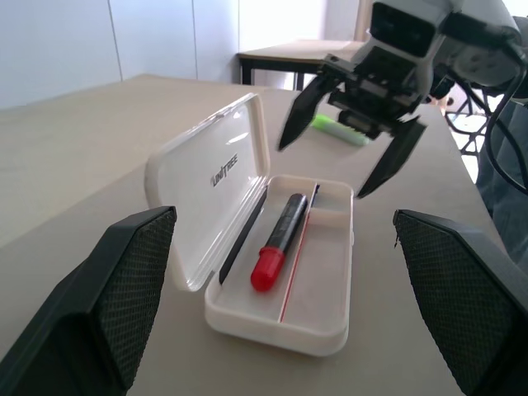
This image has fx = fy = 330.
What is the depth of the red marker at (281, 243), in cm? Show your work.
Physical span ≈ 1.7 cm
Endpoints: (269, 238), (289, 246)
Span in the image = √((289 - 269)² + (246 - 238)²) = 22 px
Distance = focal length · physical span / span in the image = 330 · 1.7 / 22 = 25.5 cm
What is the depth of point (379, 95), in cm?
24.6
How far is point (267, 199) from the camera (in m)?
0.35
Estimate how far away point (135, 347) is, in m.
0.07
